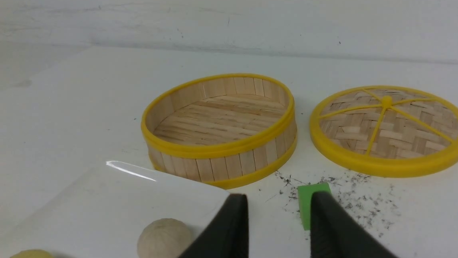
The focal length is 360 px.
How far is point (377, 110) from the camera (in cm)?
51.5
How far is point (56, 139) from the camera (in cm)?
62.6
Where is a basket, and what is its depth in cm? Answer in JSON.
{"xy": [219, 125], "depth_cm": 55.0}
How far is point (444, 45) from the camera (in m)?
0.693
